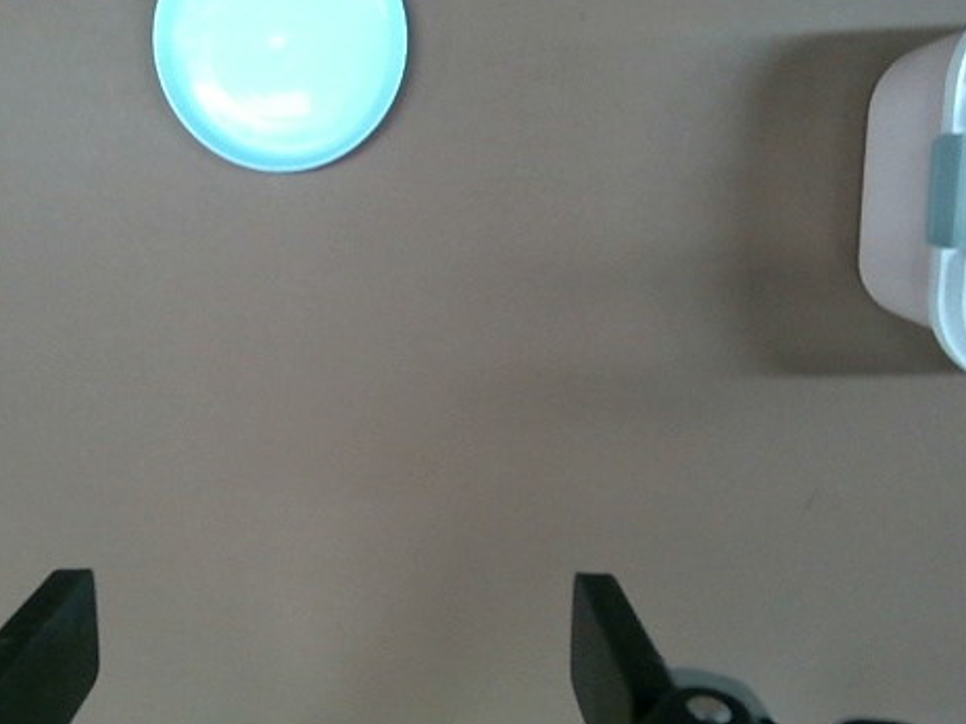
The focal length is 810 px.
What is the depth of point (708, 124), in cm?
59.9
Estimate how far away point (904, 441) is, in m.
0.634
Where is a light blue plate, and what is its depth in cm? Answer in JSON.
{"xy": [278, 38], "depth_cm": 59.4}
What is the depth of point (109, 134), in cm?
61.7
